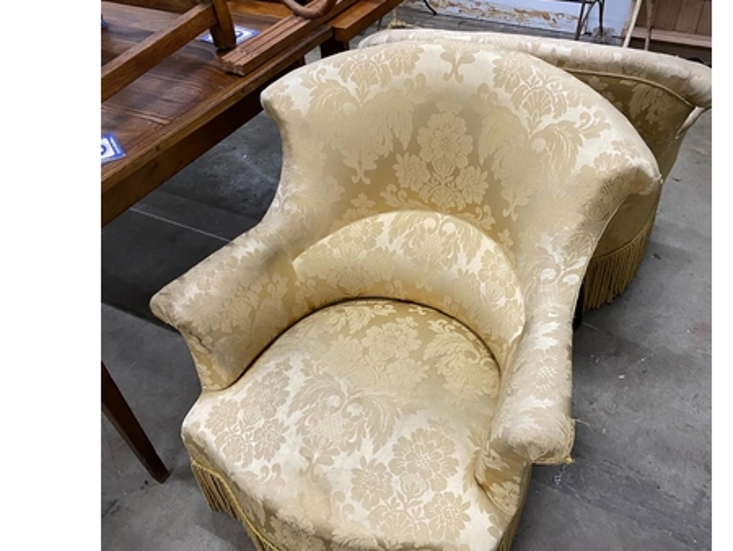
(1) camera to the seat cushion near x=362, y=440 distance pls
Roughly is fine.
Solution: Somewhere near 1.2 metres.
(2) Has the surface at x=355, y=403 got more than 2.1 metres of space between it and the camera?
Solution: no
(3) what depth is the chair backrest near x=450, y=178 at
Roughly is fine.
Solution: The depth is 1.3 metres.
